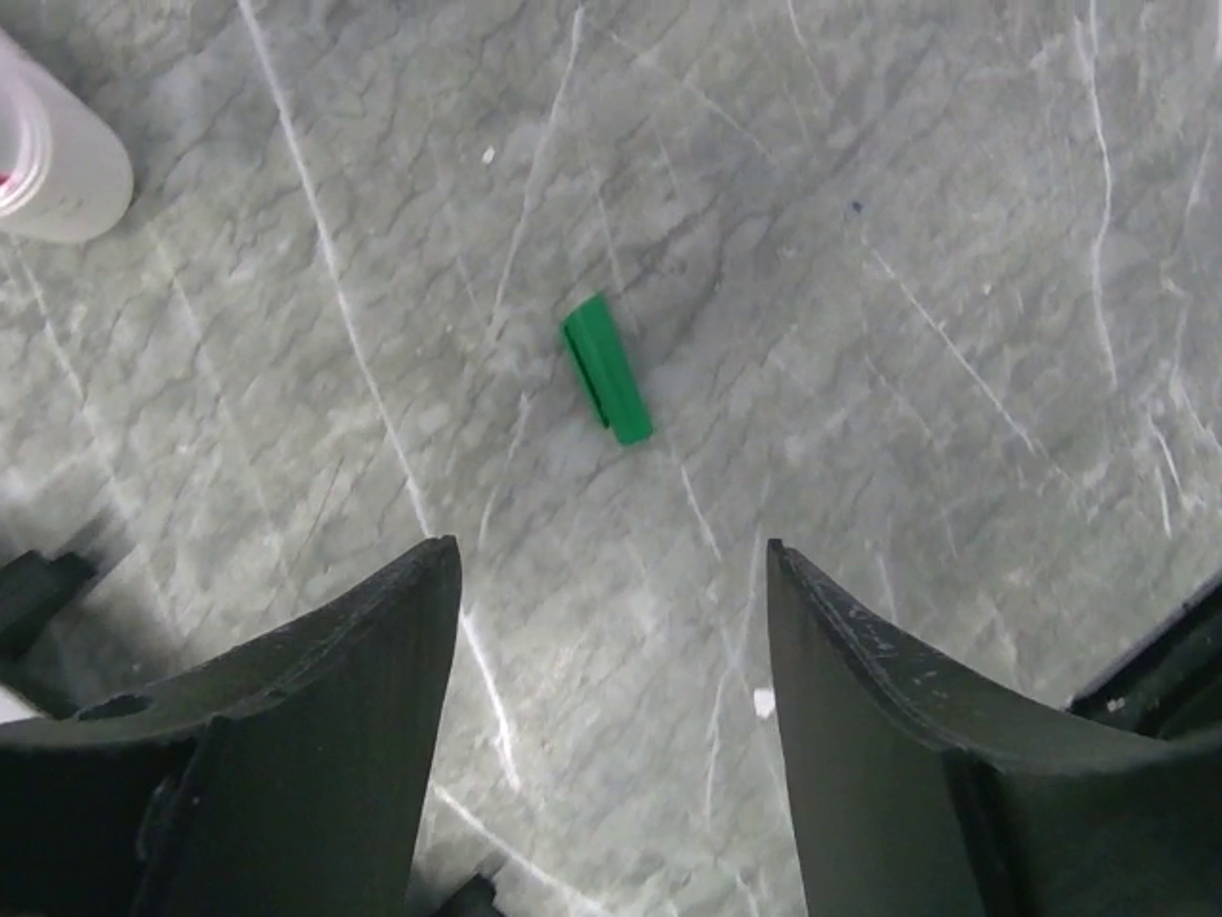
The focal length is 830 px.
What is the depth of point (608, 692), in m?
0.252
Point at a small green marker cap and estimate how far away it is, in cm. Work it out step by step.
Position in the image: (590, 335)
Edges: (579, 306), (631, 443)
Span in pixels = √((631 − 579)² + (443 − 306)²) = 147 px
Actual span ≈ 4.1 cm
Distance = focal length × actual span / span in pixels = 830 × 4.1 / 147 = 23.1 cm
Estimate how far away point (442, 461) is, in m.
0.235
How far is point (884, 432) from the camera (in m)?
0.253
